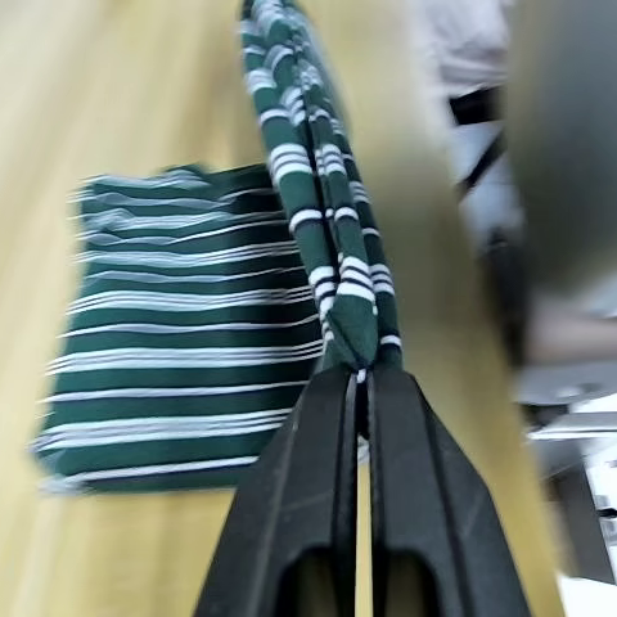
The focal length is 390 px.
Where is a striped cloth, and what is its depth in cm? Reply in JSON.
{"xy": [324, 198], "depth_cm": 11.5}
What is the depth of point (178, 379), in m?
0.187
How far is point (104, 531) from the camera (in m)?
0.178
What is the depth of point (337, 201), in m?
0.113
